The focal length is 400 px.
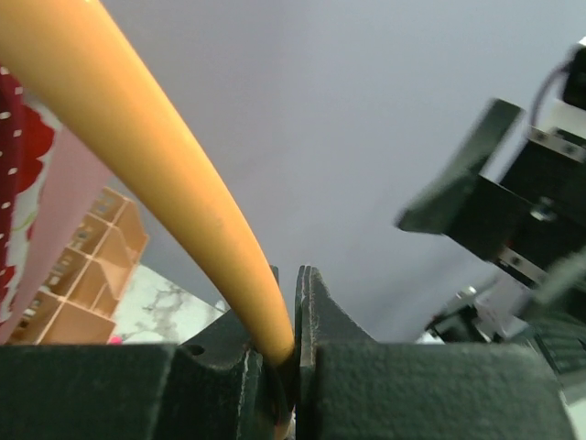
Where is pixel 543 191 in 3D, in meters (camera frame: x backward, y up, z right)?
(-0.257, 0.020, 0.169)

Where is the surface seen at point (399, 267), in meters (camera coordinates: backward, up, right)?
(-0.767, -0.093, 0.210)

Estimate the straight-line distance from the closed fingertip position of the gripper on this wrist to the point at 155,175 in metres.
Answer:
0.106

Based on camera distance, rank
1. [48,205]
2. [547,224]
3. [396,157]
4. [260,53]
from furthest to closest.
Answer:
[396,157], [260,53], [48,205], [547,224]

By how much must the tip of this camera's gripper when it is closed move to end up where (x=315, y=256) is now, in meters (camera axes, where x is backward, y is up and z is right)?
(-0.612, -0.049, 0.044)

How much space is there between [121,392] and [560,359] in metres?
0.794

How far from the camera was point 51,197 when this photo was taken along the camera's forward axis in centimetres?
37.5

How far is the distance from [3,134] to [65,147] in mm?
221

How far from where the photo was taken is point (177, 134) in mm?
48

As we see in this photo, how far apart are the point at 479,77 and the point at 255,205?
16.62 inches

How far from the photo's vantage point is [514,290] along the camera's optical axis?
46.1 cm

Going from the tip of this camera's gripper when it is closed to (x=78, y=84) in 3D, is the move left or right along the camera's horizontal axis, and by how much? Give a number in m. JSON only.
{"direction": "left", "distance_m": 0.021}

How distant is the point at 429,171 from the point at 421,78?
0.158 metres

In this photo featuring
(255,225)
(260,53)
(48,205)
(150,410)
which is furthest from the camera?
(255,225)

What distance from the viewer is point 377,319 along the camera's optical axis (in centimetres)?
82.8

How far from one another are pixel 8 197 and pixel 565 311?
28.7 centimetres

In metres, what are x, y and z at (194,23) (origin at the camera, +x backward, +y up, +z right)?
(-0.582, 0.285, -0.142)

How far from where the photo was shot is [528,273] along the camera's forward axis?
9.97 inches

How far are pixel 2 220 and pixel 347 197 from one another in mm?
565

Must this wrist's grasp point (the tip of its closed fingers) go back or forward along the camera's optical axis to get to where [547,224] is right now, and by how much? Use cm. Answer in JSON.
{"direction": "forward", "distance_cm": 10.2}

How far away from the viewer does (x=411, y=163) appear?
0.668 meters

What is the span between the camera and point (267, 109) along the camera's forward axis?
636 mm

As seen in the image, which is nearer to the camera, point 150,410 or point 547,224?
point 150,410

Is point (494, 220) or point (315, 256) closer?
point (494, 220)

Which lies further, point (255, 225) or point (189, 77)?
point (255, 225)

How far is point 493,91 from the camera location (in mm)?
607

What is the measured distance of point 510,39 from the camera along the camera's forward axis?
22.44 inches
